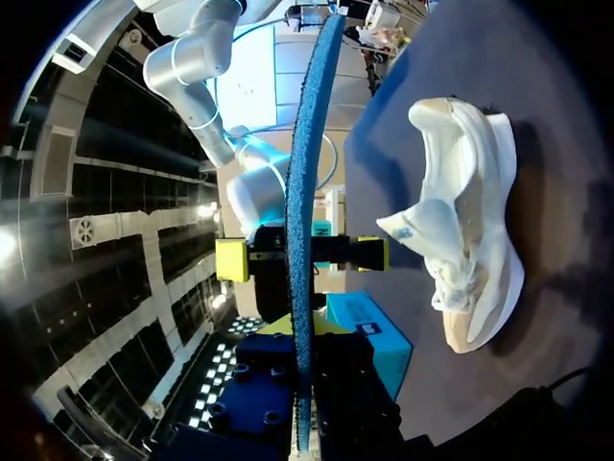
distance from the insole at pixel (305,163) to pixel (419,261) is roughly 0.38 meters
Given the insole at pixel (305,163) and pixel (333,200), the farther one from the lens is pixel (333,200).
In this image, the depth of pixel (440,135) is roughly 0.17 meters.
